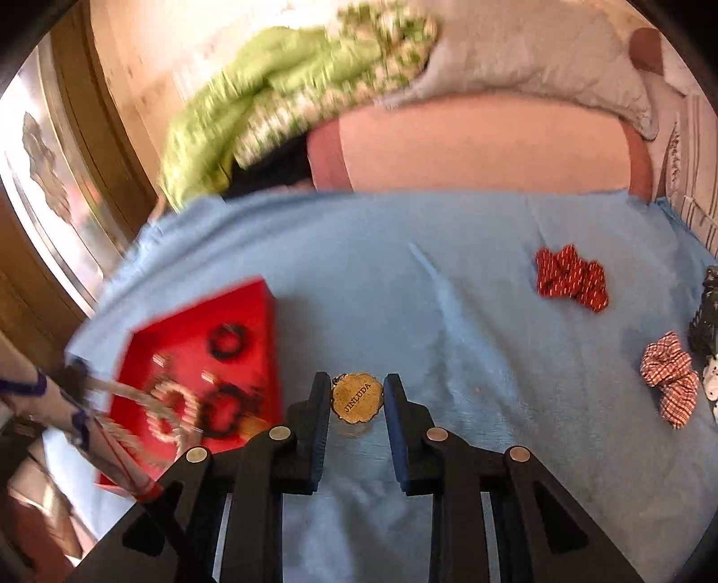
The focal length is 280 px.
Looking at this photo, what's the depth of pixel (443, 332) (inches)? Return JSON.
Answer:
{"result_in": 9.7}
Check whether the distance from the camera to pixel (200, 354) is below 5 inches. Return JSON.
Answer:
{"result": false}
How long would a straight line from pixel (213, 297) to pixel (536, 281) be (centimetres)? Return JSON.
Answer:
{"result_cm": 38.0}
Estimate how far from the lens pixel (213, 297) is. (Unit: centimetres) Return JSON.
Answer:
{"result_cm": 31.8}
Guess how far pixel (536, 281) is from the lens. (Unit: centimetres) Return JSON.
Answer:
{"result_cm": 24.5}
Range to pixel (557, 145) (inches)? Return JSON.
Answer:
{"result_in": 13.5}
